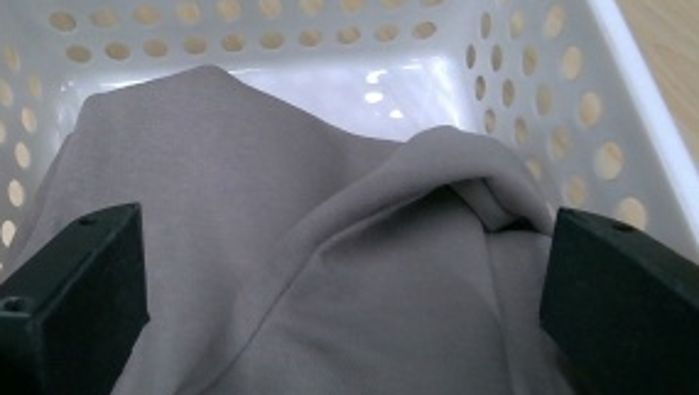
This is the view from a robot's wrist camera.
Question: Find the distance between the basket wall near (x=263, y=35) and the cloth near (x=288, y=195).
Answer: Estimated: 7.0 cm.

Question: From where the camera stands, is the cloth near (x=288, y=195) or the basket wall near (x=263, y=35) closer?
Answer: The closer one is the cloth.

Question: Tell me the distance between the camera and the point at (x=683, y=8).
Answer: Approximately 24.0 cm.

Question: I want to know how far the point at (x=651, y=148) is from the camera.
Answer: Close to 11.5 cm.

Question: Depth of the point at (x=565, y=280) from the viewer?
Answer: Roughly 9.6 cm from the viewpoint.

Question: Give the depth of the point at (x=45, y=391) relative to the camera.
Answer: Estimated at 6.0 cm.

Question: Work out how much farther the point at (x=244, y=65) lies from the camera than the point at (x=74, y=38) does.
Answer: I'd say 2.8 cm.

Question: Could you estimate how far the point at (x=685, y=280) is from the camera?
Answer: Depth: 7.4 cm.

